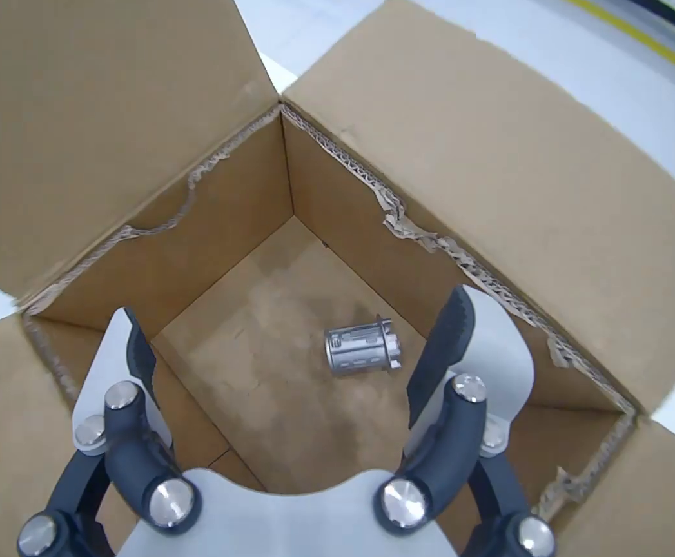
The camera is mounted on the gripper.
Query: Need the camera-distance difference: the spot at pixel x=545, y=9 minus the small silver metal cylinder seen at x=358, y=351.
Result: 116.3 cm
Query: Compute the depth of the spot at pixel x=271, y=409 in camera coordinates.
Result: 30.1 cm
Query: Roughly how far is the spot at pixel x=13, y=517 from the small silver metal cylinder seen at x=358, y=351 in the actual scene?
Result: 25.4 cm
